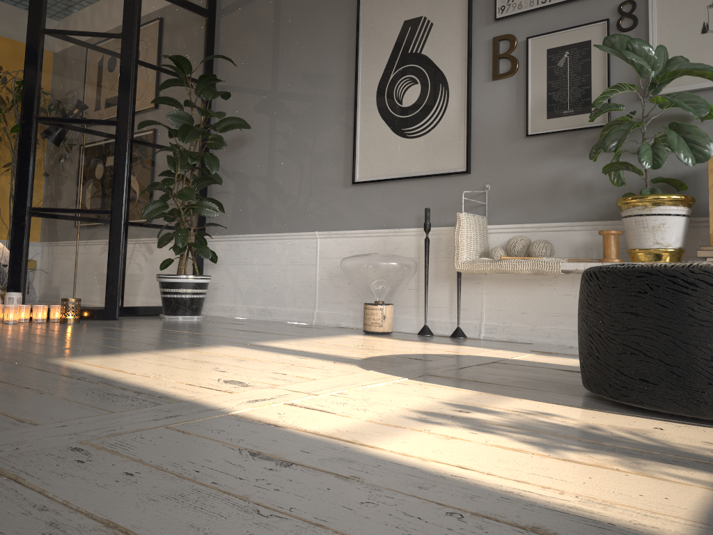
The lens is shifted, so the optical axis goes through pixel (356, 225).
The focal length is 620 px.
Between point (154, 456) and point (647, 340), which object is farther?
point (647, 340)

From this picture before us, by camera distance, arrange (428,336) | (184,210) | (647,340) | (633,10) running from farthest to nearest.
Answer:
(184,210), (428,336), (633,10), (647,340)

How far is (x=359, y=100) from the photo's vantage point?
389 cm

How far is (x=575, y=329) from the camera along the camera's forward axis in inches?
117

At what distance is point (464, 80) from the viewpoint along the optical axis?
343 centimetres

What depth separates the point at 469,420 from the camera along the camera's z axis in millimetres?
1285

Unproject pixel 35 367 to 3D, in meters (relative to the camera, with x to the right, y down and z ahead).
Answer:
(-0.96, 0.43, 1.85)

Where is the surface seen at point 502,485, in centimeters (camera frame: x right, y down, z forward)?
(21, 37, 87)

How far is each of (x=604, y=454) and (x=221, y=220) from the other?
390 centimetres

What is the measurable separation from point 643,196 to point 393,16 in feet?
6.47

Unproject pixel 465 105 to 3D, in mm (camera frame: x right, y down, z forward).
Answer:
(604, -664, 3415)

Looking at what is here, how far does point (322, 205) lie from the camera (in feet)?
13.3

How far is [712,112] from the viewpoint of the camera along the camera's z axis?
2610 millimetres

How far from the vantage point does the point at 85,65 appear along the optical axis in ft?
12.5

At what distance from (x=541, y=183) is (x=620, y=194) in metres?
0.39

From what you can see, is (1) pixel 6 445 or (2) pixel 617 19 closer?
(1) pixel 6 445

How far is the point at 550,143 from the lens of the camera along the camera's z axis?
312 cm

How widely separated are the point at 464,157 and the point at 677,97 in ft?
3.88

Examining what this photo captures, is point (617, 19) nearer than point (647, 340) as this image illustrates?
No

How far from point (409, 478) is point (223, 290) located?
382 centimetres

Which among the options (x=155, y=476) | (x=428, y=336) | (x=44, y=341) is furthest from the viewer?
(x=428, y=336)

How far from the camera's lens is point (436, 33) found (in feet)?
11.7

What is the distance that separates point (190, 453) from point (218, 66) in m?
4.25
